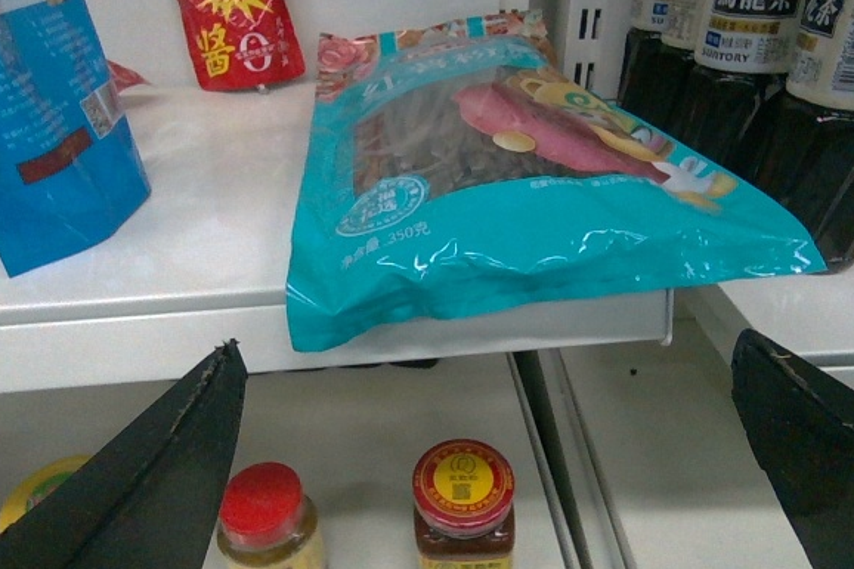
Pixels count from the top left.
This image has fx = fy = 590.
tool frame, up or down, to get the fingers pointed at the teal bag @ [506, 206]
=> down
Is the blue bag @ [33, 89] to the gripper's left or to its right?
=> left
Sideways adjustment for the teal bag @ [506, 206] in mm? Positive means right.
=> 22
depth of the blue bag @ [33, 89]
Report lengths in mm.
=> 256
